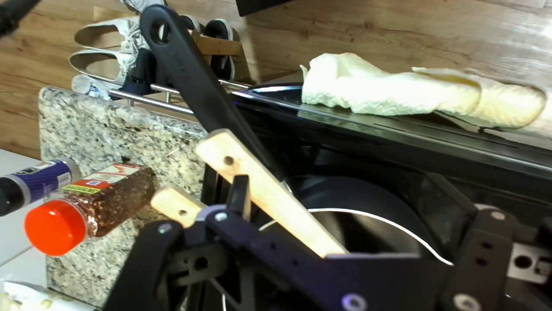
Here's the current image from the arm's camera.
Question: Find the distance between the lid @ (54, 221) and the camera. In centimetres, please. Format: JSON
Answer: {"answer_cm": 31.5}

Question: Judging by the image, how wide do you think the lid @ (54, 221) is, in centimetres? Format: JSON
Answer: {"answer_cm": 5.9}

